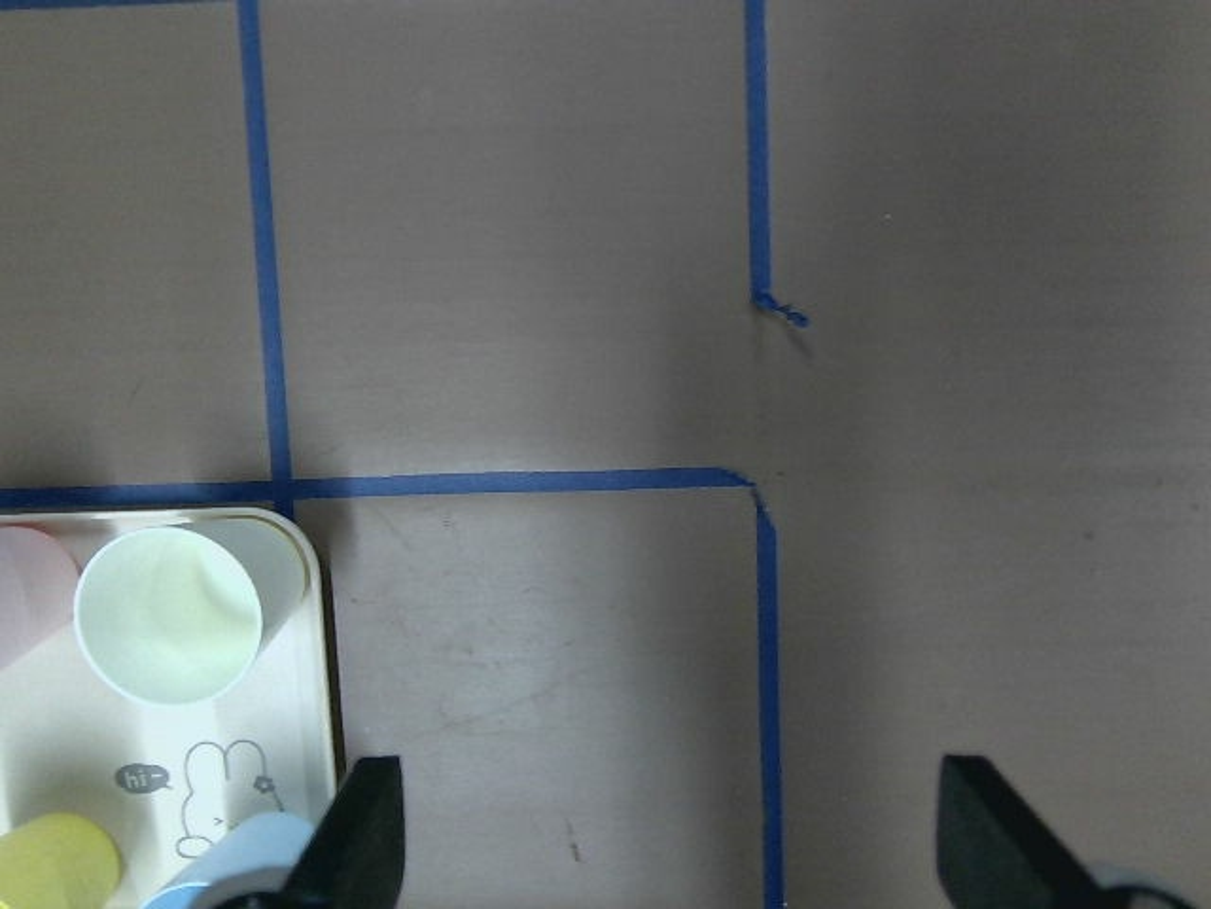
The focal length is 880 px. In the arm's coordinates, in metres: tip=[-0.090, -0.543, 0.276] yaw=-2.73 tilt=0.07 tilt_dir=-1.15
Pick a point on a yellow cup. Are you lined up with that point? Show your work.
Yellow cup: at (61, 862)
Where the gripper would land: (640, 547)
Gap right in the picture ~ -0.280 m
Gap up in the picture ~ -0.140 m
Picture right, in the arm's axes = (cos(yaw), sin(yaw)) = (cos(-2.73), sin(-2.73)) = (-0.916, -0.400)
Picture up, in the arm's axes = (-sin(yaw), cos(yaw)) = (0.400, -0.916)
Move = gap right * picture right + gap up * picture up = -0.280 * (-0.916, -0.400) + (-0.140) * (0.400, -0.916) = (0.200, 0.240) m
Target = tip + move = (-0.090, -0.543) + (0.200, 0.240) = (0.110, -0.303) m
Distance to move = sqrt(0.200**2 + 0.240**2) = 0.312 m
Lined up (within 0.02 m)? 0.312 >= 0.02, so no
